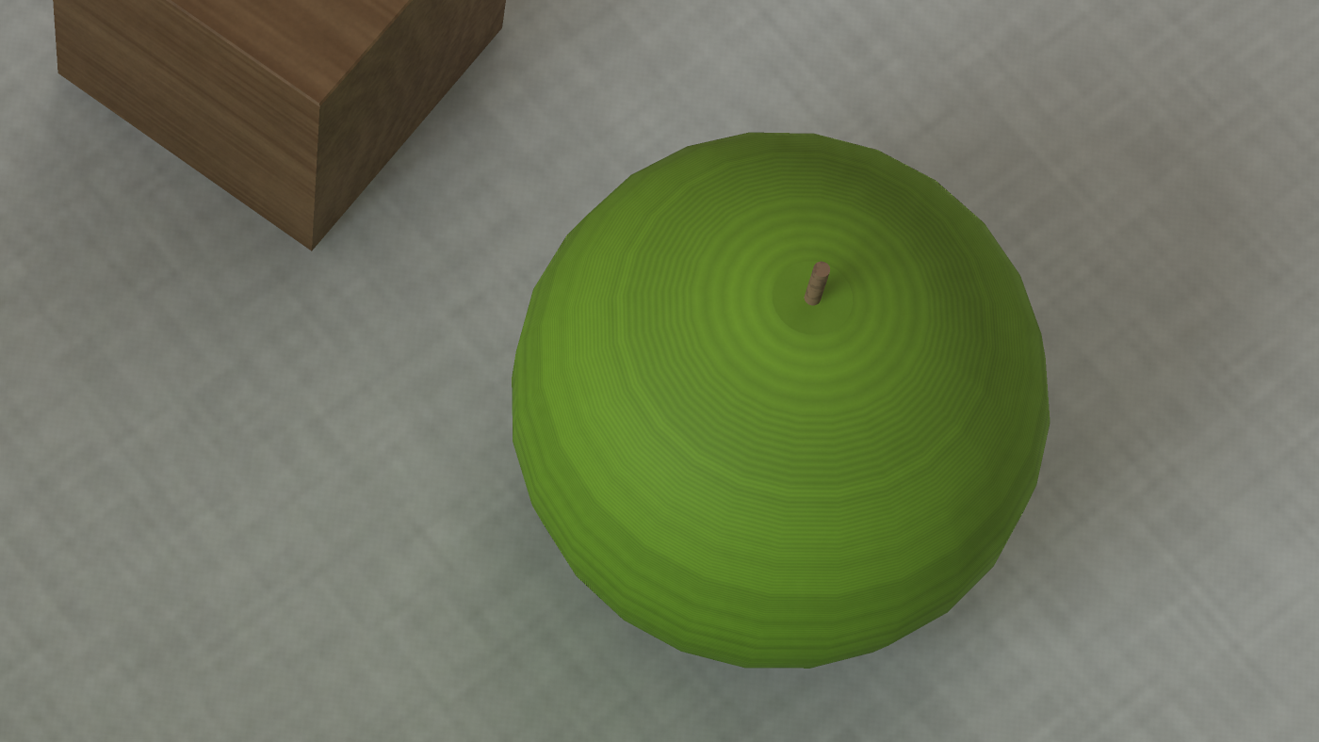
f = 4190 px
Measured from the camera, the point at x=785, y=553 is 0.624 m away.
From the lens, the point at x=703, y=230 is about 0.630 m away.
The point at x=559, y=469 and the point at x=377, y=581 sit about 0.058 m from each other.
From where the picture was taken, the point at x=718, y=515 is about 0.622 m away.
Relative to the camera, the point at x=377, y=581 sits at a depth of 0.682 m.
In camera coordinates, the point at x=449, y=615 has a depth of 0.681 m.
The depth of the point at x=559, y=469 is 0.637 m.
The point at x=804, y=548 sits 0.623 m from the camera.
